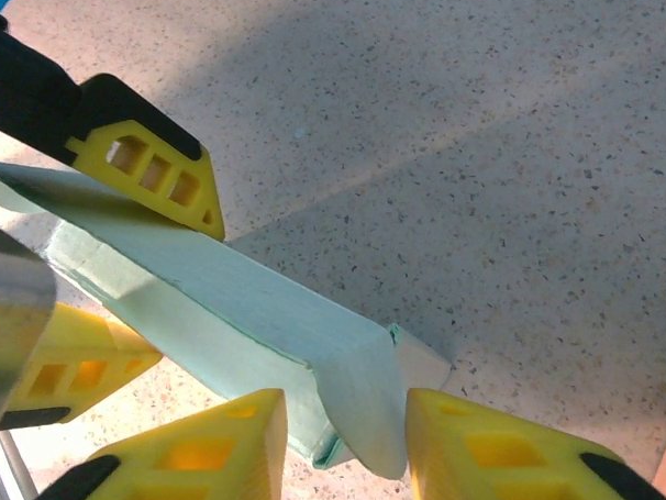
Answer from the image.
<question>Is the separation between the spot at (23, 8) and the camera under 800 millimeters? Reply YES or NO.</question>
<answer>YES</answer>
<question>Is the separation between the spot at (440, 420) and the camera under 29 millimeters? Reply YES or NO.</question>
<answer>NO</answer>
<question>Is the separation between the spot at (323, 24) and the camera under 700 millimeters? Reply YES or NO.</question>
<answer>YES</answer>
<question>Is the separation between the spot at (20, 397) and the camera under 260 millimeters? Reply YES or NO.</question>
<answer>YES</answer>
